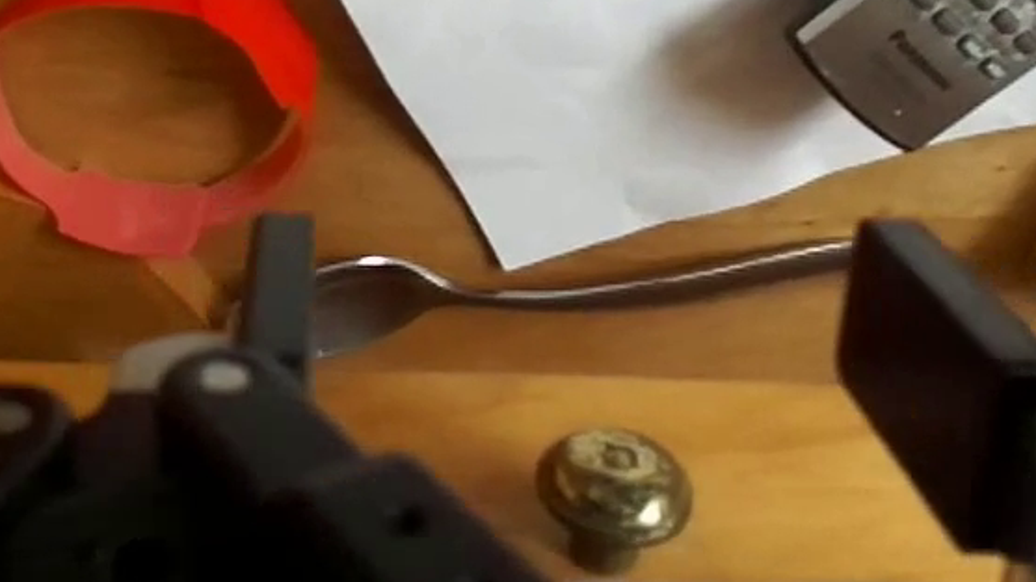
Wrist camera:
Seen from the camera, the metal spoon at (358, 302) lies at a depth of 407 millimeters.
